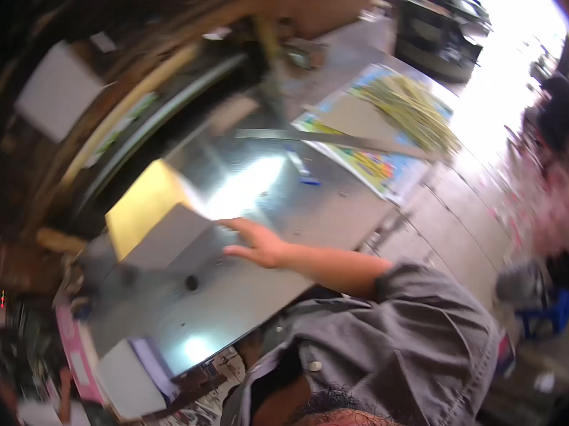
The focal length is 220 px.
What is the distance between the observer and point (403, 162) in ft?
1.578

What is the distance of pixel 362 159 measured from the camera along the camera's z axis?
515 mm

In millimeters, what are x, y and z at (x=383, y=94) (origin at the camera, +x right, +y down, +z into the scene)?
(291, -349, 531)

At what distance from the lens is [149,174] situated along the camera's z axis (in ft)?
1.473

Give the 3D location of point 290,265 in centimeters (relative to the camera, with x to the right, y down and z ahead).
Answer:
(1.1, 9.6, 39.9)

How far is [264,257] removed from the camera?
40.4cm

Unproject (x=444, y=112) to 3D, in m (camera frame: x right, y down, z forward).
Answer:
(0.482, -0.300, 0.480)

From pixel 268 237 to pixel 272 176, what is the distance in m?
0.537

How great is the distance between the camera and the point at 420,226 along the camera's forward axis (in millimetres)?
1089

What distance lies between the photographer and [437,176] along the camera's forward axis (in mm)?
1137

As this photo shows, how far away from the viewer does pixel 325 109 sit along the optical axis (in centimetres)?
56.8

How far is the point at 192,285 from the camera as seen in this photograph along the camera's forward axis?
1.649 ft

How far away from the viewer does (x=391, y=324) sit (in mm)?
194

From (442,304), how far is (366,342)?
9.1 centimetres
